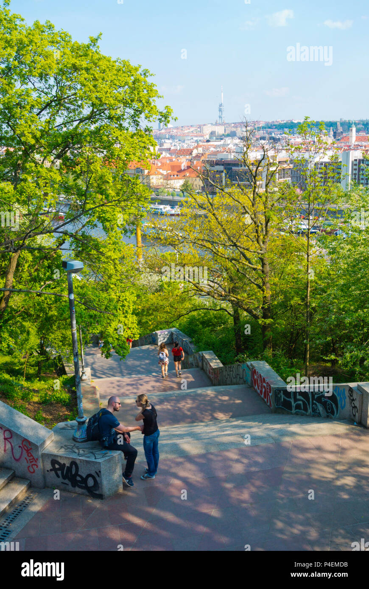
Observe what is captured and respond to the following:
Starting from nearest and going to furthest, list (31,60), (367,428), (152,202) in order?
(367,428) < (31,60) < (152,202)

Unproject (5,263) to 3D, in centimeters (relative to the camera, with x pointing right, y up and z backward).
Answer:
(-526, 92, -1355)

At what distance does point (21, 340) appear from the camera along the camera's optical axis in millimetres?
12289

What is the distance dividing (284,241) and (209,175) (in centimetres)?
368

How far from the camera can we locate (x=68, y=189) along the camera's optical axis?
12.2 meters

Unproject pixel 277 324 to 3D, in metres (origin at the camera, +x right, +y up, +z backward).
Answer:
(3.28, -1.05, -16.23)

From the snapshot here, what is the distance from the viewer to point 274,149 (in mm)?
14547

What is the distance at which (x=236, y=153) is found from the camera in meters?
14.9

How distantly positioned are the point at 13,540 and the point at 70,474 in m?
1.17

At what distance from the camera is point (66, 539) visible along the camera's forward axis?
5855 millimetres

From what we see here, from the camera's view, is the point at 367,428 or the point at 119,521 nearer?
the point at 119,521

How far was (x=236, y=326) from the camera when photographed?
18.0 m

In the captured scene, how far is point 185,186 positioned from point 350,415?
36.9 feet

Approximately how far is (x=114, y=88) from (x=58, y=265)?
5.09m

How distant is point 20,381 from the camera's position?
1254 centimetres

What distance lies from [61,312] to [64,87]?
19.6 feet

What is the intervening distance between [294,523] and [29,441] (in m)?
3.92

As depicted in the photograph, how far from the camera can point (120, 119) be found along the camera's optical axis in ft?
42.2

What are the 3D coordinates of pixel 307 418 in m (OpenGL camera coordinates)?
(2.67, -2.69, -9.99)

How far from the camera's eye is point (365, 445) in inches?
314
